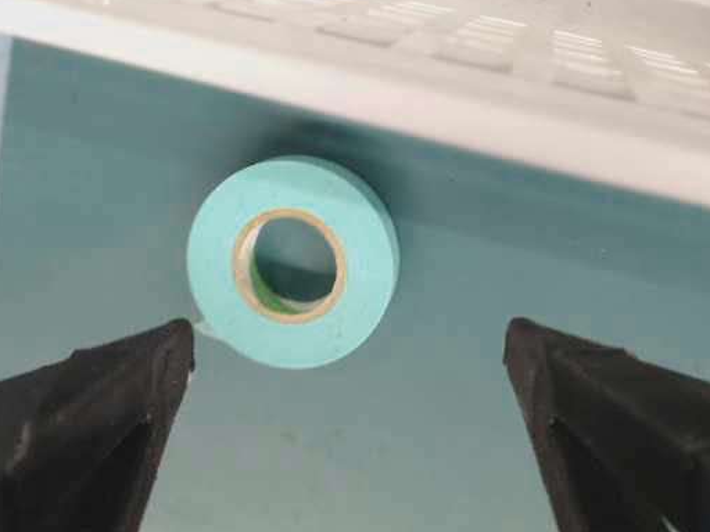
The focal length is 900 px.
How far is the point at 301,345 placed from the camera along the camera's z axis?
22.8cm

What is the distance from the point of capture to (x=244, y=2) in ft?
0.446

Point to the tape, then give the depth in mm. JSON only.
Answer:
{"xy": [294, 261], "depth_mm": 237}

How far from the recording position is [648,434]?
9.6cm

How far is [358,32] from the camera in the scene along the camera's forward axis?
0.127m

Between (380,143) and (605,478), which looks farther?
(380,143)

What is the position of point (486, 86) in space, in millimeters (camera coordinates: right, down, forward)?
(15, -20, 103)

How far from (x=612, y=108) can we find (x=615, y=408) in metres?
0.034

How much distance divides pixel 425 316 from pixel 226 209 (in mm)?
58

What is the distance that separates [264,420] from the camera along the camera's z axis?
0.250 metres

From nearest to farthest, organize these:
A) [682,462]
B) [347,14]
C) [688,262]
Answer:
1. [682,462]
2. [347,14]
3. [688,262]

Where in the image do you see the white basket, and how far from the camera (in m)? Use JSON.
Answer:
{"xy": [463, 92], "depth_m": 0.097}

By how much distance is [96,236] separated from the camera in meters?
0.246

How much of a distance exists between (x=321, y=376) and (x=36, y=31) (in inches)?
6.04

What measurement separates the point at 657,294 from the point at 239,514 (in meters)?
0.131

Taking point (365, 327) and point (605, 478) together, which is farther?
point (365, 327)

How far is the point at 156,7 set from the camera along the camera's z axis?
112 mm

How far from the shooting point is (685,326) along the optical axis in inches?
8.74

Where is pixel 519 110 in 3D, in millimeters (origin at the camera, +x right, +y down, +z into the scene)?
(17, -16, 96)
